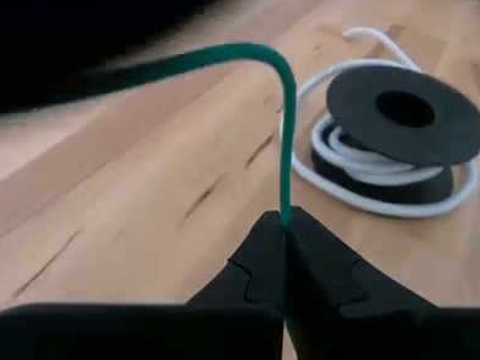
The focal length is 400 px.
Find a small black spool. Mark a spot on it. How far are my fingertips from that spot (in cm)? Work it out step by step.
Where the fingertips would meet: pixel (283, 230), depth ≈ 11.0 cm
Small black spool: pixel (406, 118), depth ≈ 17.5 cm
Forward = object depth - fingertip depth = 17.5 - 11.0 = 6.5 cm
Right of the fingertips ≈ 6.0 cm
Down from the fingertips ≈ -3.8 cm
Straight-line distance = sqrt(forward^2 + right^2 + down^2) = sqrt(6.5^2 + 6.0^2 + (-3.8)^2) = 9.6 cm
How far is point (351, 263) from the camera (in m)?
0.073
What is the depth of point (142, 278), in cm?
13.8
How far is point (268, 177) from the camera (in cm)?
17.8
